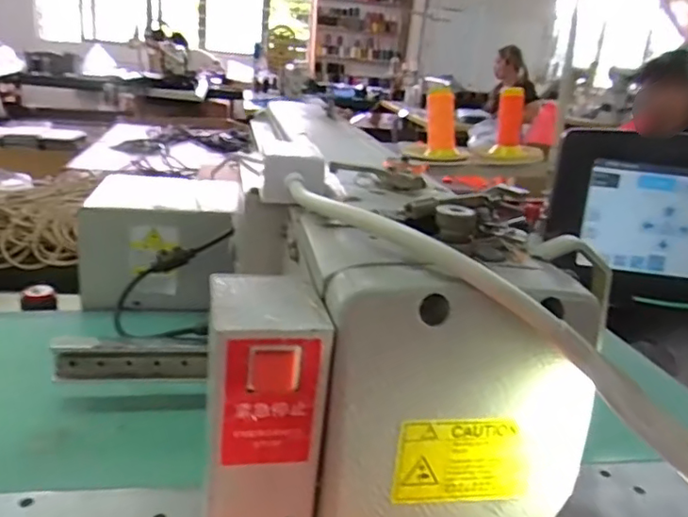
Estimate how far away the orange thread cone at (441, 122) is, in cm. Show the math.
Opposite edges: (443, 87), (441, 158)
Physical size ≈ 12.3 cm
Size in the image = √((443 - 441)² + (158 - 87)²) = 71 px
Focal length ≈ 590 px
Depth = focal length × physical size / size in the image = 590 × 12.3 / 71 = 102.2 cm
